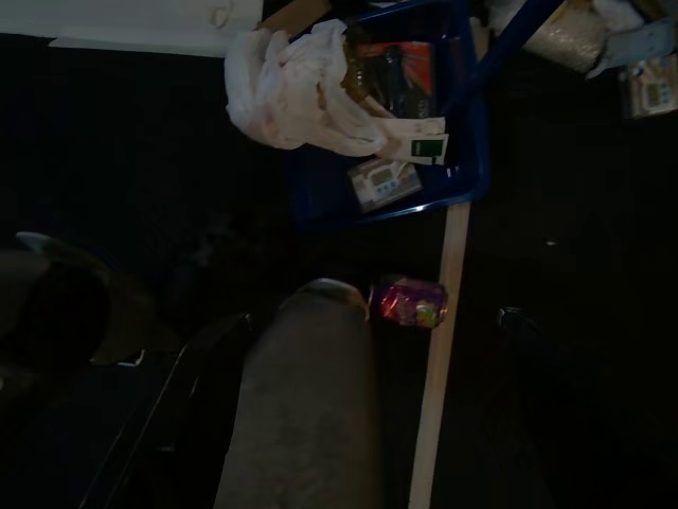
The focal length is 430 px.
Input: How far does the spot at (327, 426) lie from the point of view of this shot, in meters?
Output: approximately 0.138 m
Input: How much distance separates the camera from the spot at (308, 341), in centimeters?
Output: approximately 18.6 cm
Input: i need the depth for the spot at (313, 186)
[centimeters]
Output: approximately 63.9 cm
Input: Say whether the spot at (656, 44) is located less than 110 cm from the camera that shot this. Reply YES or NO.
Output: YES
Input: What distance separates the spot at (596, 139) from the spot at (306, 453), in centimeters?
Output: approximately 63.3 cm
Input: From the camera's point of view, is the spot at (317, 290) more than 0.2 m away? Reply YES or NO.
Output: YES
